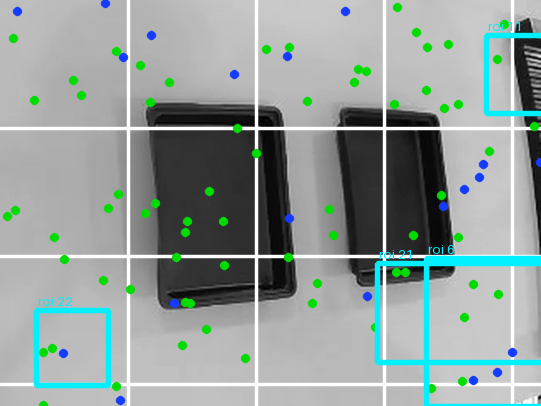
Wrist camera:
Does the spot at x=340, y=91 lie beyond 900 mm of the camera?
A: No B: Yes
A: No

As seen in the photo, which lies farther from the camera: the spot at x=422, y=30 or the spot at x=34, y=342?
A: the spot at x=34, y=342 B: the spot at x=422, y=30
B: the spot at x=422, y=30

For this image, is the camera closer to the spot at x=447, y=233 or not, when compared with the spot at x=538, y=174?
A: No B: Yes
B: Yes

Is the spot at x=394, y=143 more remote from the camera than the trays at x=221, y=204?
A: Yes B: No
A: Yes

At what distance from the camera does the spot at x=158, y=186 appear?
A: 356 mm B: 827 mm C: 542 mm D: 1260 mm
C: 542 mm

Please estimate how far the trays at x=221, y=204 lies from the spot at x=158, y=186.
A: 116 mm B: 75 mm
B: 75 mm

